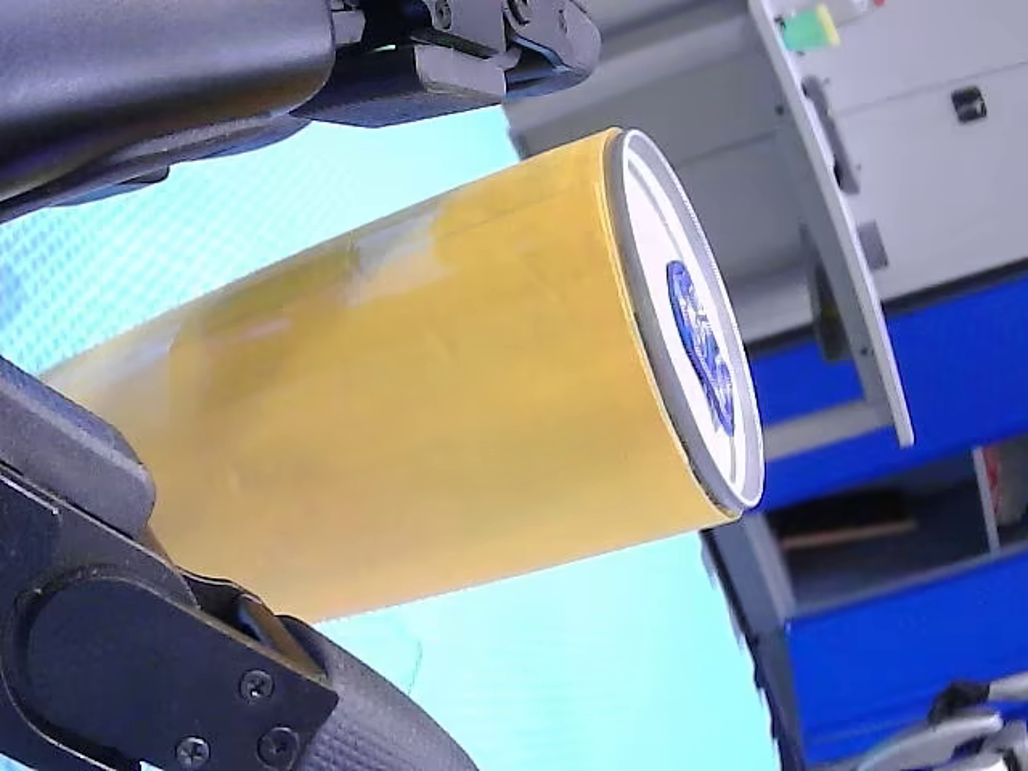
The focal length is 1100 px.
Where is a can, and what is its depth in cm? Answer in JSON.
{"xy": [493, 384], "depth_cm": 14.6}
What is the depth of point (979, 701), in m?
2.196
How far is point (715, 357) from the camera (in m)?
0.163
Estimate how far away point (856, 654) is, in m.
3.035
